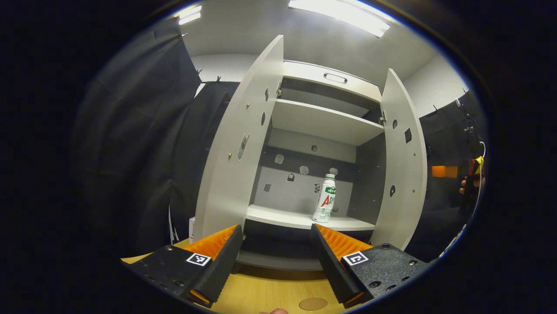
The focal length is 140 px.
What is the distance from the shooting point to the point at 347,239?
0.320ft

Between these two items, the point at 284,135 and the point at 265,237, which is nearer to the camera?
the point at 265,237

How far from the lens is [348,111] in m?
0.670

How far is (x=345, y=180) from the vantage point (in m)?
0.706

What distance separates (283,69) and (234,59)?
1.781 m

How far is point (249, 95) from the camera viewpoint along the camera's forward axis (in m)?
0.223

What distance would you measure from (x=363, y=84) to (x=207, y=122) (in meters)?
1.098

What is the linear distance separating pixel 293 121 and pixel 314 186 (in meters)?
0.397

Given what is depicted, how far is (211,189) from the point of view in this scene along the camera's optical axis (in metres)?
0.167

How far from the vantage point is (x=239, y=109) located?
0.200 m

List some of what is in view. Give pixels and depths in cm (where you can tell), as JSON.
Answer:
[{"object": "cabinet", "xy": [324, 124], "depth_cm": 60.0}, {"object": "table", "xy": [269, 290]}]

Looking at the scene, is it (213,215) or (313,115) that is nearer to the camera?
(213,215)

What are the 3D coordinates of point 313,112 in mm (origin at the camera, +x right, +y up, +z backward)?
(147, 216, -521)

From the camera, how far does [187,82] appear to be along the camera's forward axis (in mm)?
772

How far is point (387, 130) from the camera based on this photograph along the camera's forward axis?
0.437 metres

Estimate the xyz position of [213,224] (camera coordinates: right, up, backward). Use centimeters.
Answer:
(-10.0, -11.5, -17.8)

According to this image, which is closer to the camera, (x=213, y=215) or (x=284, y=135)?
(x=213, y=215)

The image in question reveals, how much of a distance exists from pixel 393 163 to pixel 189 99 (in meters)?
1.400
